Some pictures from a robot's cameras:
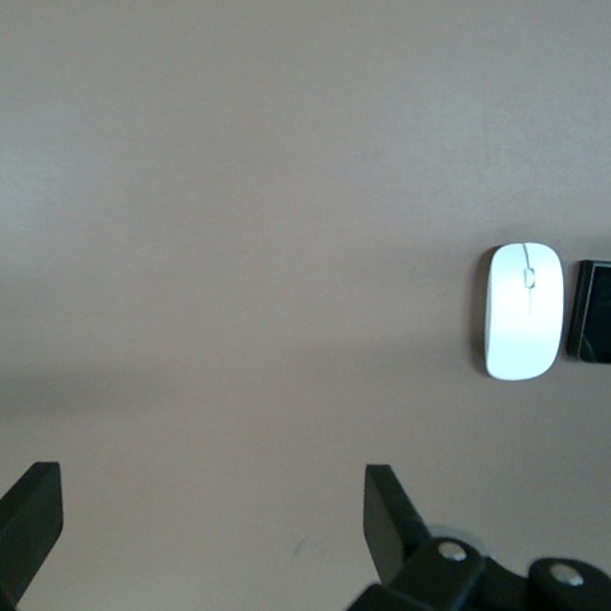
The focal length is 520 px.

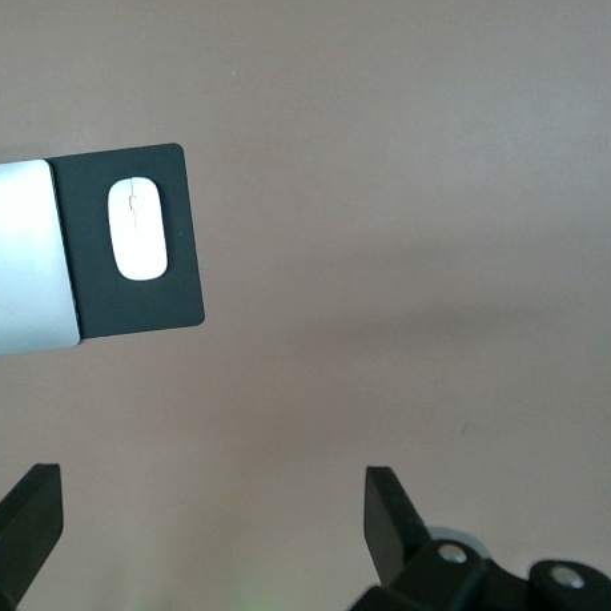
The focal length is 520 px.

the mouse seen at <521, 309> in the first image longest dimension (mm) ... 110
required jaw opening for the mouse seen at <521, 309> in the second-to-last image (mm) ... 59
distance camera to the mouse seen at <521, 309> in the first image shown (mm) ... 398
